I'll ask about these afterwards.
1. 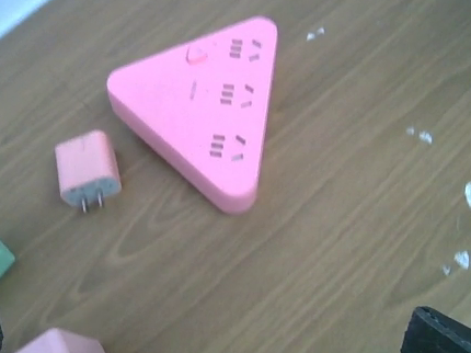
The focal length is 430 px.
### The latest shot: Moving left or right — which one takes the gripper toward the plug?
left

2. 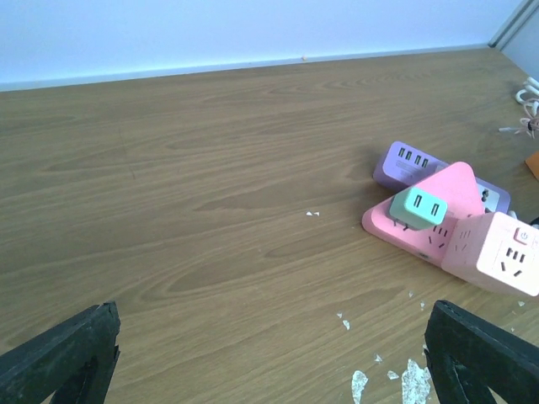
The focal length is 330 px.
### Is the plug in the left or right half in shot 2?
right

